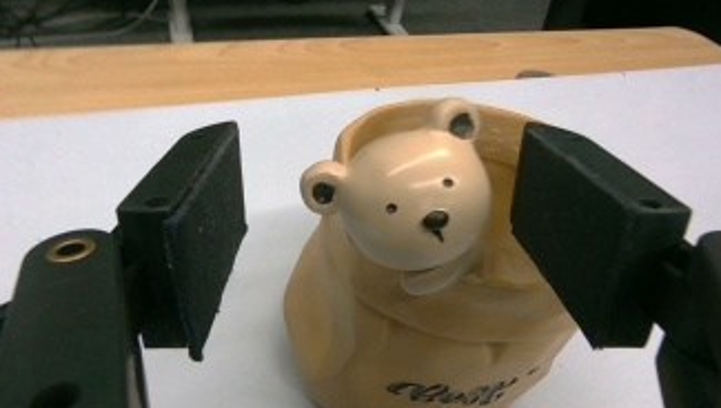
lens-to-cup @ (409,280) distance: 89 mm.
camera depth of point (78,158): 209 mm.
deeper object, point (373,358) vs point (655,271): Point (373,358).
farther target (point (336,98), point (92,222)): Point (336,98).
point (61,340) camera range: 56 mm.
distance from the cup @ (409,280) to point (61,340): 55 mm.
est. distance point (422,129) to point (655,271): 42 mm.
